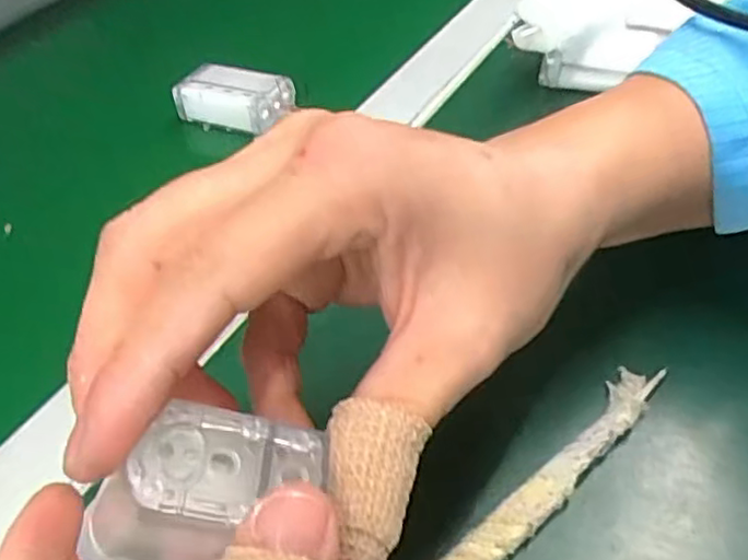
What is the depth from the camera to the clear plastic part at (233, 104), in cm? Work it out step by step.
Opposite edges: (172, 87), (294, 108)
Real size parallel to the image plane ≈ 6.9 cm
Apparent size = sqrt((294 - 172)^2 + (108 - 87)^2) = 124 px
Focal length ≈ 700 px
Distance from the camera = focal length * real size / apparent size = 700 * 6.9 / 124 = 39.0 cm
